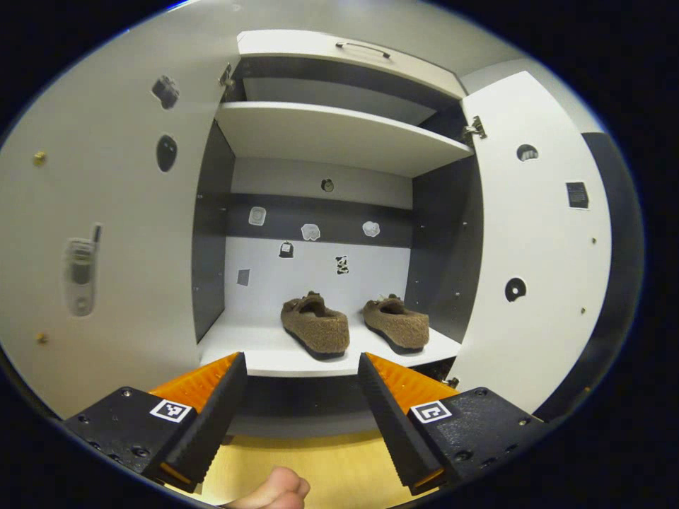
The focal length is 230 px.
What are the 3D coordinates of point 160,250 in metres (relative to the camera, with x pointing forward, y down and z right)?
(0.156, -0.005, -0.158)

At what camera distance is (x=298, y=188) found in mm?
510

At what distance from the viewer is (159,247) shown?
0.502 feet

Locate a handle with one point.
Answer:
[386,55]

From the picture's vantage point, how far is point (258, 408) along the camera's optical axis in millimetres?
344

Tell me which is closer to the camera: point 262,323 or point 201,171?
point 201,171

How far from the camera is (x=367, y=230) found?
57.0 centimetres

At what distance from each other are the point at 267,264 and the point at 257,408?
0.378m

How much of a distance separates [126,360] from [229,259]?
0.412m

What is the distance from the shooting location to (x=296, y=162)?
504 millimetres

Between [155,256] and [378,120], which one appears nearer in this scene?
[155,256]

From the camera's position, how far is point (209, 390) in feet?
0.262

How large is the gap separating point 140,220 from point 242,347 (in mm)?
289

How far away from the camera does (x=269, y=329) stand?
42.0 centimetres

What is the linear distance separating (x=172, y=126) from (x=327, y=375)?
1.296 feet

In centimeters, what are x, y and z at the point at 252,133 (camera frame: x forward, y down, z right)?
(34.9, -26.3, -15.5)

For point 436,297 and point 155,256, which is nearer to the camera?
point 155,256

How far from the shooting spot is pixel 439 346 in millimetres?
375

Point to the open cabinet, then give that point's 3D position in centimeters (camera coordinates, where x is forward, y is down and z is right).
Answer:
[339,135], at (36.9, -25.2, 0.8)
